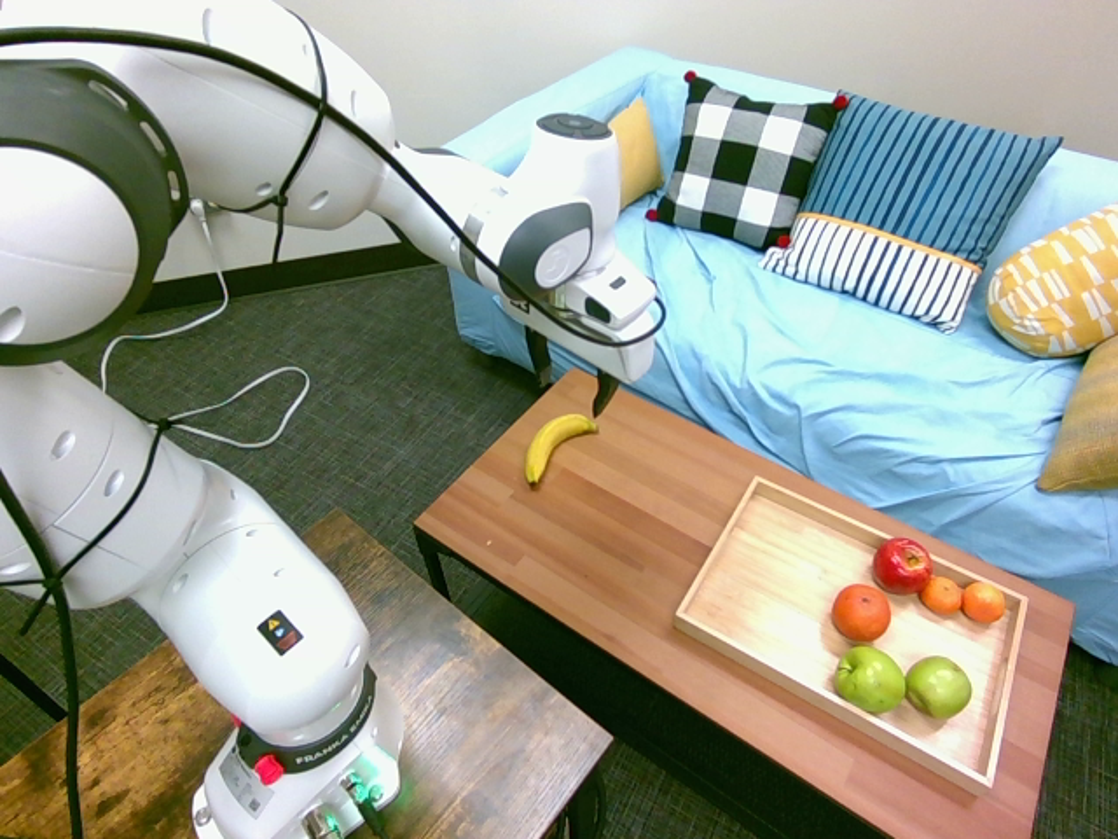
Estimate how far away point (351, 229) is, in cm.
41.3
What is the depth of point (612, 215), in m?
0.67
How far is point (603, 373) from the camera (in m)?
0.81
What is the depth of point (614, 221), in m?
0.68
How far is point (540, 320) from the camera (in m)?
0.82
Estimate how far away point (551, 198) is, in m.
0.61
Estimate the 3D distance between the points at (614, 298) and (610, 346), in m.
0.07
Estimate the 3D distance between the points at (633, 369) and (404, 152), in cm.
39.0
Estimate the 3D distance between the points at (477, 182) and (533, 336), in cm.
25.4
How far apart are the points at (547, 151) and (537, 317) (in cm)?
23.3
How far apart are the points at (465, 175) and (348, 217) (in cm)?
26.4
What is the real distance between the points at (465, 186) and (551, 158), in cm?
8.1
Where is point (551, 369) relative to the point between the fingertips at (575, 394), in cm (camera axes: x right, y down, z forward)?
-3.1, -3.1, 0.5
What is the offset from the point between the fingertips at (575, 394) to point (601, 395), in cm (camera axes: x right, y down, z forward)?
3.0, 0.4, -5.7
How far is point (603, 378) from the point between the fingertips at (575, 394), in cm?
8.8
